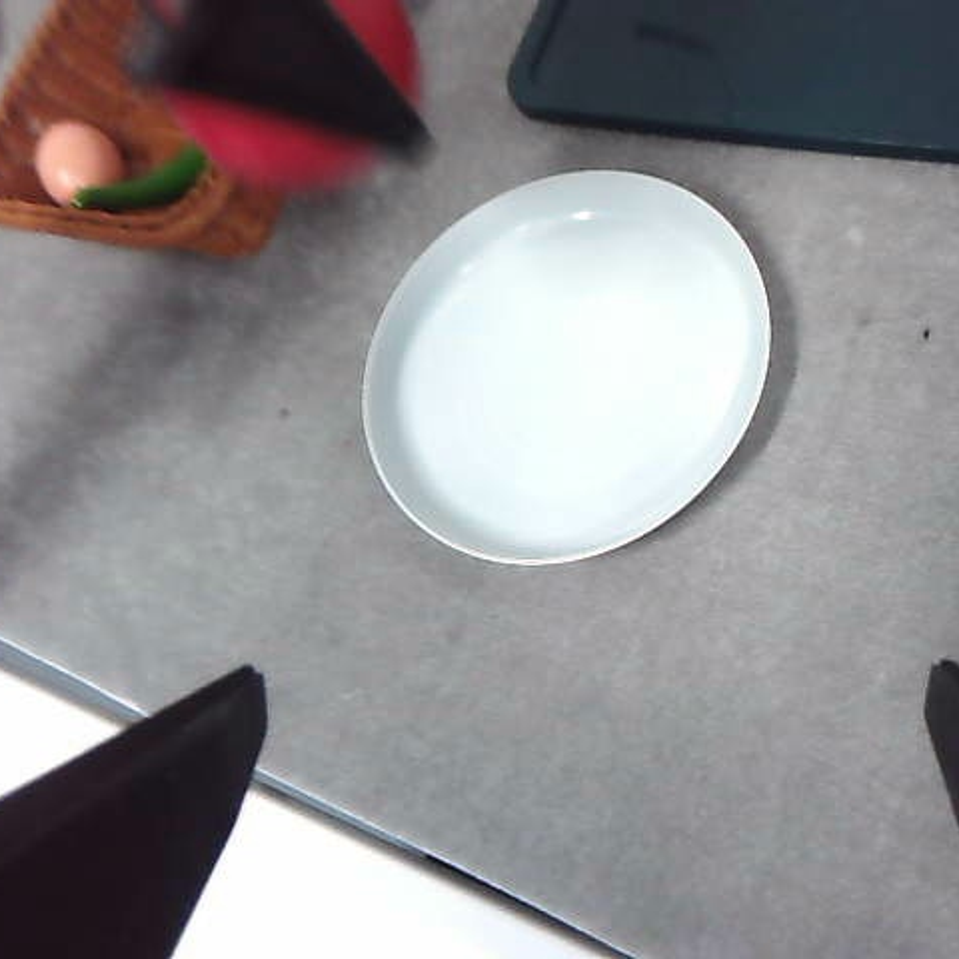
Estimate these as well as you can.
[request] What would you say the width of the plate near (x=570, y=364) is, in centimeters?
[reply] 18.6 centimeters.
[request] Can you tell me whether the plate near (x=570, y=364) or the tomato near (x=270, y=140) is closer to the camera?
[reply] The tomato.
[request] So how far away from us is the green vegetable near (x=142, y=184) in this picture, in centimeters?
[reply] 46.2 centimeters.
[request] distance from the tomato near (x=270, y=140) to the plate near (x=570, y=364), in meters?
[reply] 0.165 meters.
